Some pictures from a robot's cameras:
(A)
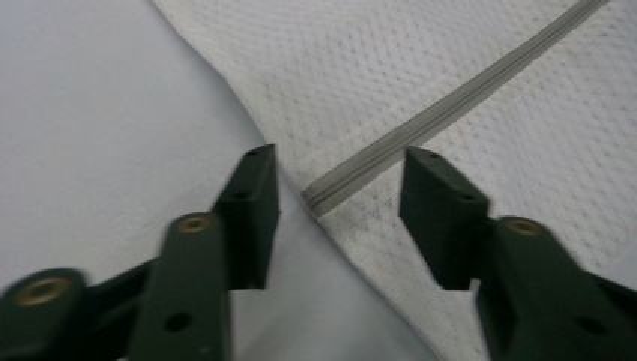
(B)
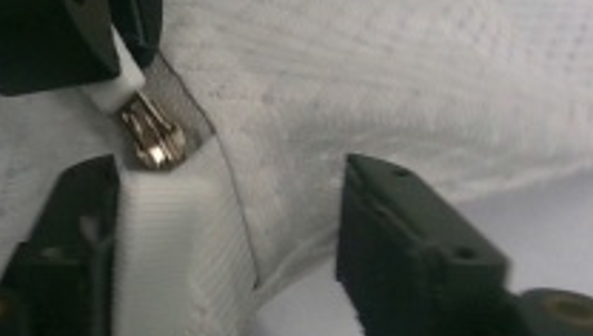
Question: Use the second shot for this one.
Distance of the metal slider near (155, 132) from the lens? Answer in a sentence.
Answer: The distance between the lens and the metal slider near (155, 132) is 12.6 centimetres.

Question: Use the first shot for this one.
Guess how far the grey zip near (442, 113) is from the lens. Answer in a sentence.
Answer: The grey zip near (442, 113) has a depth from the camera of 15.6 centimetres.

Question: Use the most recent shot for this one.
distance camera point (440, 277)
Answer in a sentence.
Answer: Point (440, 277) lies at roughly 7.5 centimetres from the camera.

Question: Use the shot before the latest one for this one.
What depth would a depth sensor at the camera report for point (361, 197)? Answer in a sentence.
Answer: Seen from the camera, point (361, 197) lies at a depth of 13.7 centimetres.

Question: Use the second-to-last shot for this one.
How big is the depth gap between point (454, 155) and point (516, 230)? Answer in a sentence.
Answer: From the camera, point (454, 155) is more distant than point (516, 230) by 7.5 centimetres.

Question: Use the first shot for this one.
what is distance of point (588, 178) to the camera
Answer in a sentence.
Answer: Point (588, 178) appears at a camera distance of 14.4 centimetres.

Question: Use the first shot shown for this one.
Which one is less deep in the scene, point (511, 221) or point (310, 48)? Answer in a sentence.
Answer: When point (511, 221) and point (310, 48) are compared by distance to the camera, the closer is point (511, 221).

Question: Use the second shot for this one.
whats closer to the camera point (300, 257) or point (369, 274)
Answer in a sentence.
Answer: When point (300, 257) and point (369, 274) are compared by distance to the camera, the closer is point (369, 274).

